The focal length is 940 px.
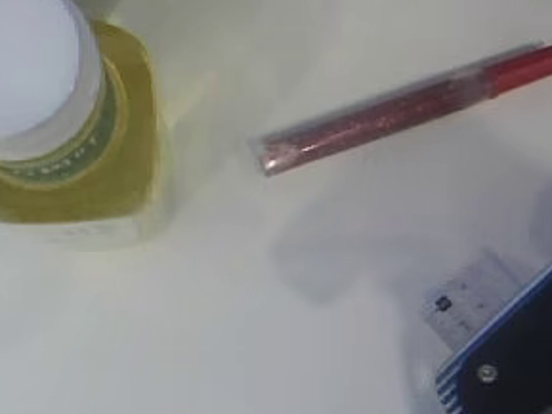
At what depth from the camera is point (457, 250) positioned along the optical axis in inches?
15.93

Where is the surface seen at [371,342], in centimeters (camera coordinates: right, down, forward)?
(3.9, 5.7, 39.8)

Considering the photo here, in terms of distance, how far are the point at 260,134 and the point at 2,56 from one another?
21.6 centimetres

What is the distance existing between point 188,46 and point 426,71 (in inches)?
4.00

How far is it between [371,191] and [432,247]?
0.034 meters

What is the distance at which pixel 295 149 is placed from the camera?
15.58 inches

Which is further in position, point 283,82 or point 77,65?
point 283,82

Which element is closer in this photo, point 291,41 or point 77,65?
point 77,65

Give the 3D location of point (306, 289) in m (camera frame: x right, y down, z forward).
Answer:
(0.013, 0.035, 0.398)

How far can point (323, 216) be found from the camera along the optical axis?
1.319ft

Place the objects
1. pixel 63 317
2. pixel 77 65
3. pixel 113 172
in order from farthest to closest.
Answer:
1. pixel 63 317
2. pixel 113 172
3. pixel 77 65

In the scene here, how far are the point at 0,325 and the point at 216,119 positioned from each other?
0.417 feet

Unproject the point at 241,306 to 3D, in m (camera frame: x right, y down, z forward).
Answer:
(-0.014, 0.042, 0.395)

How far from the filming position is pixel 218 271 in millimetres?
396

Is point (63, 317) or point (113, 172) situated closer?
point (113, 172)

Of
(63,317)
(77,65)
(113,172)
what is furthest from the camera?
(63,317)

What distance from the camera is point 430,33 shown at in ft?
1.360

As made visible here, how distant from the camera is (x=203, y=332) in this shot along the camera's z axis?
0.392 m

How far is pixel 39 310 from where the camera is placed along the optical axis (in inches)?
15.27

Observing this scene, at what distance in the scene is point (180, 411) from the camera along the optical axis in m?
0.388

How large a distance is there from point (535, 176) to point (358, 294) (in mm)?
89

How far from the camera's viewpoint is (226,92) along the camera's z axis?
1.327 ft

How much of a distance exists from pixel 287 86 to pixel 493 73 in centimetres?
8.4
